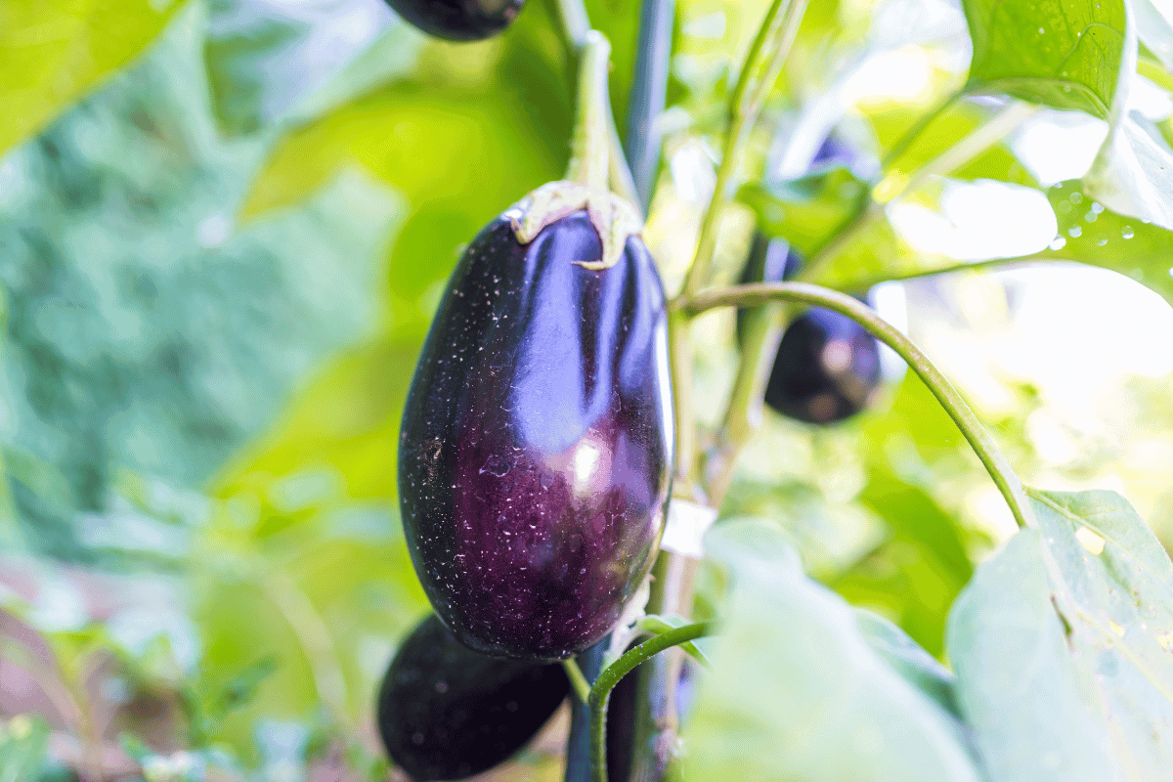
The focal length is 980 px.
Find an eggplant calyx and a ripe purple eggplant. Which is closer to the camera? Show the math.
Eggplant calyx: at (571, 201), depth: about 35.1 cm
Ripe purple eggplant: at (540, 431), depth: about 29.7 cm
Comparison: 29.7 < 35.1
Answer: ripe purple eggplant
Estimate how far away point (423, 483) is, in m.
0.310
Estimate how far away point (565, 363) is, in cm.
30.5
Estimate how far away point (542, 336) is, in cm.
30.9
